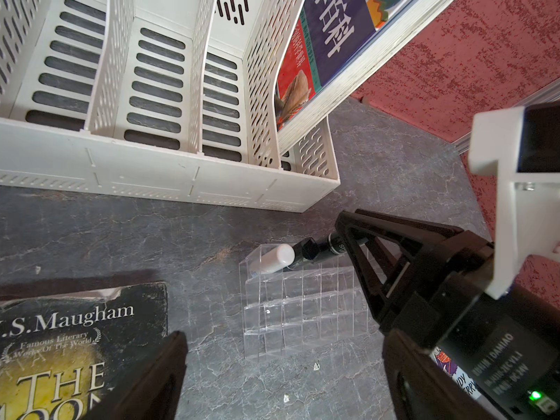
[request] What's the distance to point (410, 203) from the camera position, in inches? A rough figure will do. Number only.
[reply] 19
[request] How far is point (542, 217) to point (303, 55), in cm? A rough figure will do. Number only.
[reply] 25
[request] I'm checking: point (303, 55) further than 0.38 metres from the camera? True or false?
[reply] false
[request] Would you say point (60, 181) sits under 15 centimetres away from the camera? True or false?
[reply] false
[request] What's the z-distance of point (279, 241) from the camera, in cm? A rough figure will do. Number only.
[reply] 32
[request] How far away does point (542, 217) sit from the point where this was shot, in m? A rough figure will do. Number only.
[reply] 0.11
